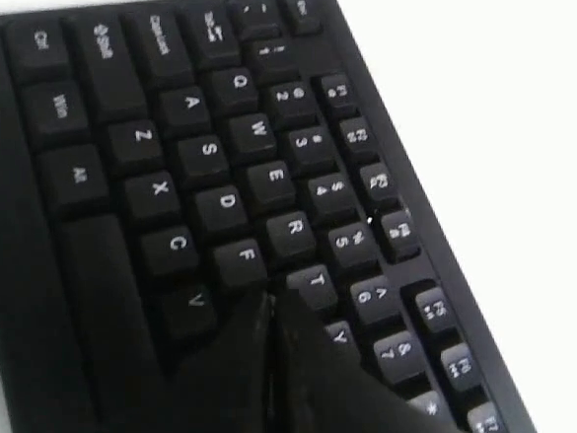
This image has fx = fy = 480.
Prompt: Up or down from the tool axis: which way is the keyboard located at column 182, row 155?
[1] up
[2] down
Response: 1

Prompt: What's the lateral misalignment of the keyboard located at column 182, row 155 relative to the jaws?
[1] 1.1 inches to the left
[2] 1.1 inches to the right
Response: 1

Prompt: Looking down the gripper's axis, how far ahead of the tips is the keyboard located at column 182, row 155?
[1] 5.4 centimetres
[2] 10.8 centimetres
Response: 1

